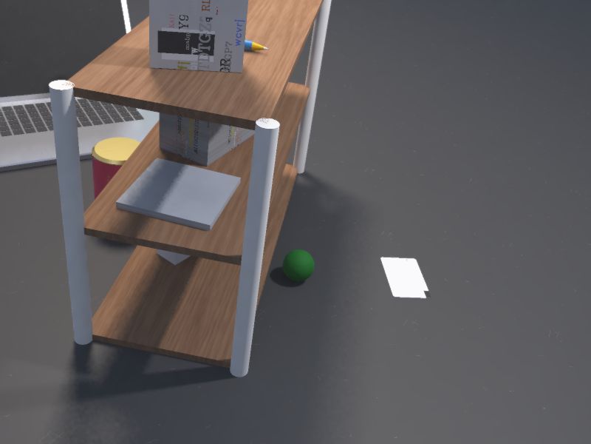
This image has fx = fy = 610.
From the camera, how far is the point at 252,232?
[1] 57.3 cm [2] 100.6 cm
1
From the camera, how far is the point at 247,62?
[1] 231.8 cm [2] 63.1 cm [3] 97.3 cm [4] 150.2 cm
2
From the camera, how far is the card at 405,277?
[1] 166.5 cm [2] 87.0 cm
2
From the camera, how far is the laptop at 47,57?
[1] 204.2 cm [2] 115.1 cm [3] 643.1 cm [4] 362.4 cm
2
